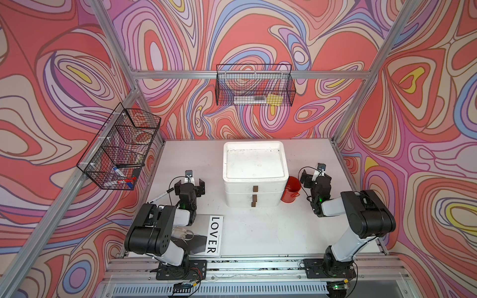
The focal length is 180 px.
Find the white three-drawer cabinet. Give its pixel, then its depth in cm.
(255, 173), 76.9 cm
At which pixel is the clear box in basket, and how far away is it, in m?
(251, 99), 0.828 m
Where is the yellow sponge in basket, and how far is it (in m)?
(273, 99), 0.926 m
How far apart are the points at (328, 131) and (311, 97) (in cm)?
32.2
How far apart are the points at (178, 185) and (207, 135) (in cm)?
48.4
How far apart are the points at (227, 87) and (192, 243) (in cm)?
79.3
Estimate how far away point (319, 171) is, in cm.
80.1
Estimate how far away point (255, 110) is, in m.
1.104
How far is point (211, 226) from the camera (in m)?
0.826
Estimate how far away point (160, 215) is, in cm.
52.7
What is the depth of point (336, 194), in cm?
97.0
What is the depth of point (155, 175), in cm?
105.8
